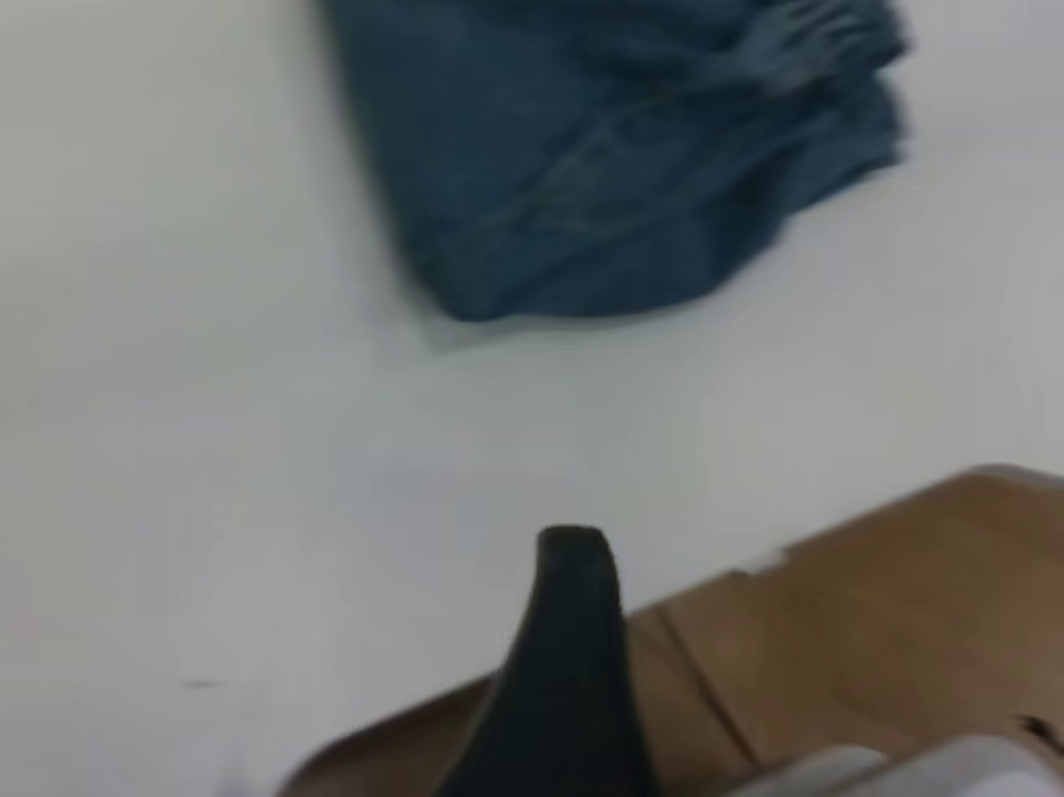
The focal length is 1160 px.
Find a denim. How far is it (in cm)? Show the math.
Location: (604, 78)
Opposite edges: (351, 102), (891, 102)
Apparent size = 891 − 351 = 540 px
Real size ≈ 26.5 cm
Depth = focal length × real size / apparent size = 1160 × 26.5 / 540 = 56.9 cm
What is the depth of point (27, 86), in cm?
50.5
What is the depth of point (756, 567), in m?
0.519
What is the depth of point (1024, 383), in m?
0.584
